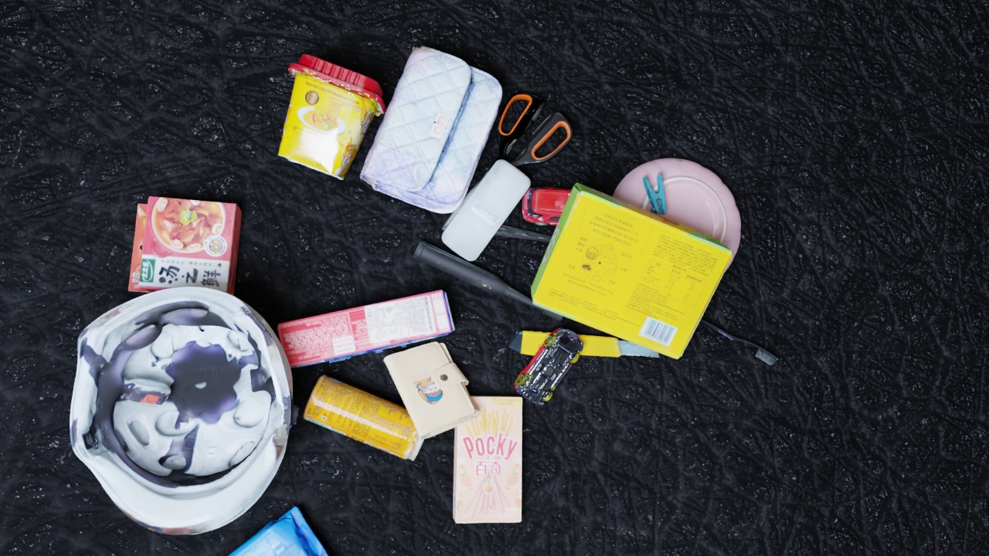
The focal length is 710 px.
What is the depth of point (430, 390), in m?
0.865
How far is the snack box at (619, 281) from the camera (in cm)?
90.4
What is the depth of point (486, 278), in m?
0.914
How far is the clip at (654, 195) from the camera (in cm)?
93.6
